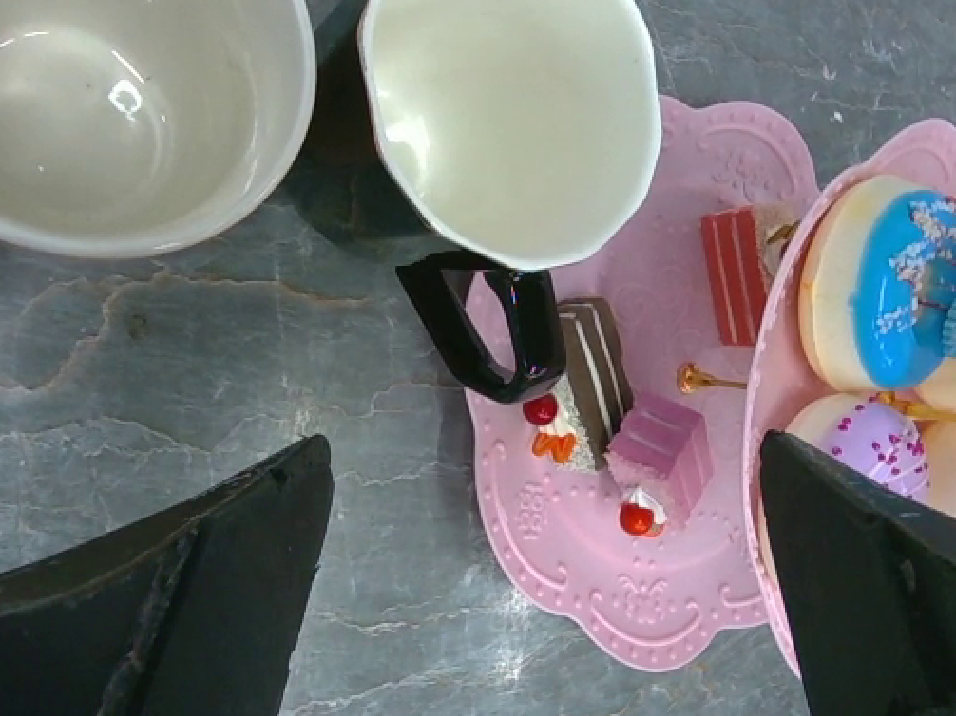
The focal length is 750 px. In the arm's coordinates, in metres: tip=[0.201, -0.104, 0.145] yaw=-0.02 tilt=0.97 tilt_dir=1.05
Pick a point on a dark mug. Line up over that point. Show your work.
Dark mug: at (489, 71)
Where the gripper would land: (321, 397)
Error right in the picture ~ 0.036 m
Error up in the picture ~ 0.104 m
Picture right, in the arm's axes = (cos(yaw), sin(yaw)) = (cos(-0.02), sin(-0.02)) = (1.000, -0.020)
Picture up, in the arm's axes = (-sin(yaw), cos(yaw)) = (0.020, 1.000)
Move = error right * picture right + error up * picture up = 0.036 * (1.000, -0.020) + 0.104 * (0.020, 1.000) = (0.038, 0.103) m
New position = tip + move = (0.201, -0.104) + (0.038, 0.103) = (0.239, -0.001) m
Distance to move = sqrt(0.038**2 + 0.103**2) = 0.110 m
Lined up before the move (within 0.02 m)? 0.110 >= 0.02, so no
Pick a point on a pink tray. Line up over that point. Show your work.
Pink tray: at (652, 602)
Where the gripper would land: (321, 397)
Error right in the picture ~ 0.149 m
Error up in the picture ~ -0.106 m
Picture right, in the arm's axes = (cos(yaw), sin(yaw)) = (cos(-0.02), sin(-0.02)) = (1.000, -0.020)
Picture up, in the arm's axes = (-sin(yaw), cos(yaw)) = (0.020, 1.000)
Move = error right * picture right + error up * picture up = 0.149 * (1.000, -0.020) + (-0.106) * (0.020, 1.000) = (0.147, -0.109) m
New position = tip + move = (0.201, -0.104) + (0.147, -0.109) = (0.348, -0.213) m
Distance to move = sqrt(0.147**2 + (-0.109)**2) = 0.183 m
Lined up before the move (within 0.02 m)? 0.183 >= 0.02, so no
